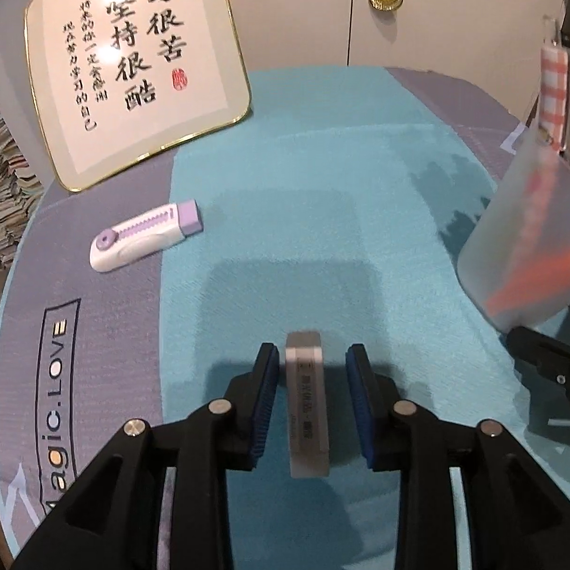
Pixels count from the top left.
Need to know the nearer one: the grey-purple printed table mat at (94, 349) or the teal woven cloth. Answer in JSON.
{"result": "grey-purple printed table mat"}
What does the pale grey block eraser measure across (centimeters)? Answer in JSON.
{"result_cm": 1.5}
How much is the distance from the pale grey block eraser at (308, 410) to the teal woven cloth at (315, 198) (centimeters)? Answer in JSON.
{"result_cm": 12.3}
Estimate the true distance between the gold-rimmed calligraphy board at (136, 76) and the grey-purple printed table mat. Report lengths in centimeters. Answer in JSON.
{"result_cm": 21.0}
